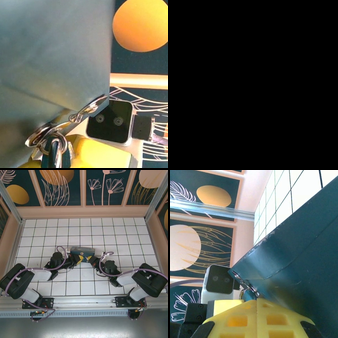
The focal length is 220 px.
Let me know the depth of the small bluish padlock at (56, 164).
0.079 meters.
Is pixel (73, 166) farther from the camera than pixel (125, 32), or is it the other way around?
Pixel (125, 32).
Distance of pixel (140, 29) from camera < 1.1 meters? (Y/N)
Y.
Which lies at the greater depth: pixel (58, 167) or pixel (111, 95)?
Pixel (111, 95).
